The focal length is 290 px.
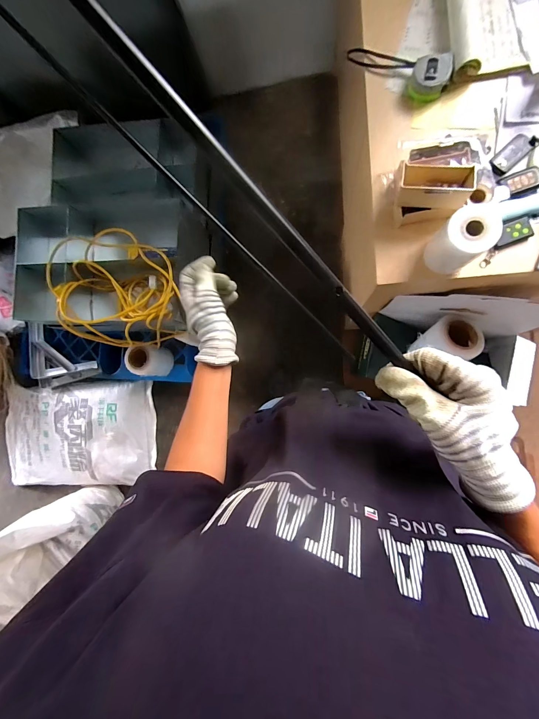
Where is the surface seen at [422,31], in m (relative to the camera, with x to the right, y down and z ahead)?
(0.286, -0.611, 0.540)

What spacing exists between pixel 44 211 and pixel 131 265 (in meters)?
0.34

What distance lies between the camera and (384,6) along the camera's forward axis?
0.55 meters

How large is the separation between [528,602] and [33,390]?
1655mm

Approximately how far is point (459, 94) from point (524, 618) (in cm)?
74.7

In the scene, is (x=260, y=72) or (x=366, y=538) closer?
(x=366, y=538)

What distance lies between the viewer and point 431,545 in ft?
0.60

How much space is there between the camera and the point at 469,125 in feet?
1.71

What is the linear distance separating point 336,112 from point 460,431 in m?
1.45

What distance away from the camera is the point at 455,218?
42.8 centimetres

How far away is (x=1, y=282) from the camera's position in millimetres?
1196

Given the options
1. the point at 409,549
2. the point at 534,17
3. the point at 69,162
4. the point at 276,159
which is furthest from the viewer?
the point at 276,159

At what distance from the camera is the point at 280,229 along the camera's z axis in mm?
166

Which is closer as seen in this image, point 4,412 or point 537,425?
point 537,425

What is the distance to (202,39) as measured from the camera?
1134 mm

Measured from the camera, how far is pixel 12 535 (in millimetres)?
881

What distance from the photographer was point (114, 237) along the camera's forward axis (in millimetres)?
1012

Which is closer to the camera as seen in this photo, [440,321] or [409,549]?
[409,549]

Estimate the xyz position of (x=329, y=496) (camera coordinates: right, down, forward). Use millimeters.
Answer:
(42, 96, 203)

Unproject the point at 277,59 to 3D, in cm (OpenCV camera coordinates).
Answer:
(3.3, -124.9, 120.8)

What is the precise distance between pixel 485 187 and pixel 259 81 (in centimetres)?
127.3

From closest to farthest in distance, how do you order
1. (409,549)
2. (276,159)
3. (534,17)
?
(409,549)
(534,17)
(276,159)

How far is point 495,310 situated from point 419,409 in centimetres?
87.2
